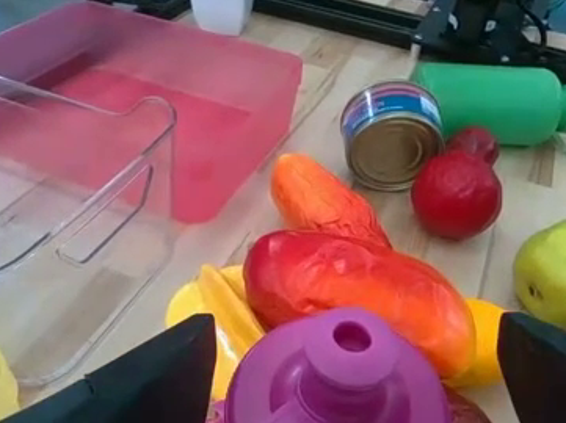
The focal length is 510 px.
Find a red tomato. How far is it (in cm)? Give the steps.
Pixel: (457, 187)
Endpoints: (417, 215), (496, 175)
Apparent size = sqrt((496 - 417)^2 + (215 - 175)^2) = 89 px
Actual size: about 6.5 cm
Distance = focal length * actual size / apparent size = 510 * 6.5 / 89 = 37.2 cm
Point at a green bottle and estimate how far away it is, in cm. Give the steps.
Pixel: (515, 101)
Endpoints: (507, 145), (511, 68)
Apparent size = sqrt((511 - 507)^2 + (145 - 68)^2) = 77 px
Actual size: about 7.0 cm
Distance = focal length * actual size / apparent size = 510 * 7.0 / 77 = 46.4 cm
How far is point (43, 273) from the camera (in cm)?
34.4
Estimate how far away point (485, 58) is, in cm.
61.0
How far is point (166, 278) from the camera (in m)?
0.351
